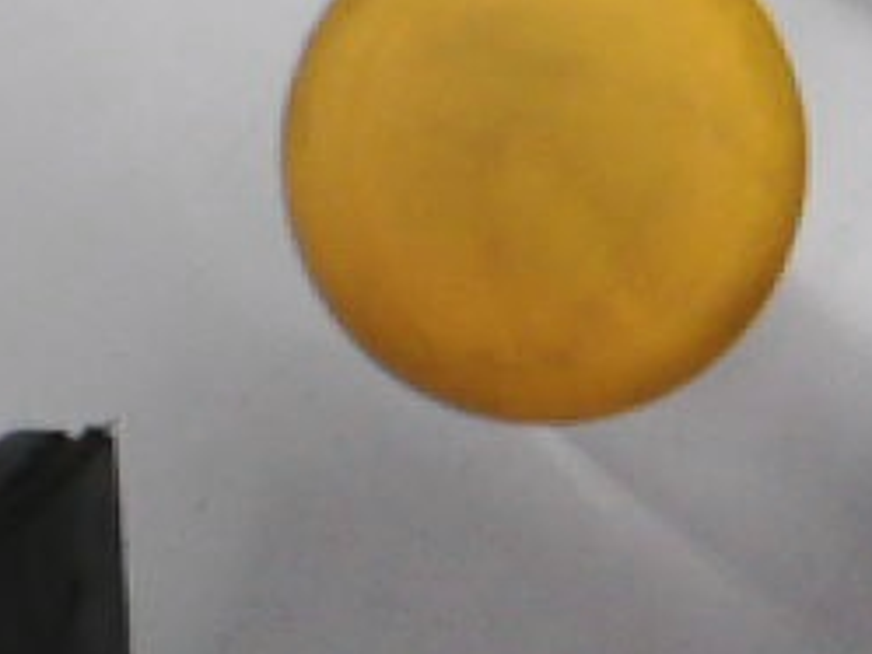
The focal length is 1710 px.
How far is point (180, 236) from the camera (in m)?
0.192
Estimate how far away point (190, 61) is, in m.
0.194
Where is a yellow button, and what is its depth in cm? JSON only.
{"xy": [544, 127], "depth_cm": 12.2}
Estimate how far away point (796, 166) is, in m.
0.126
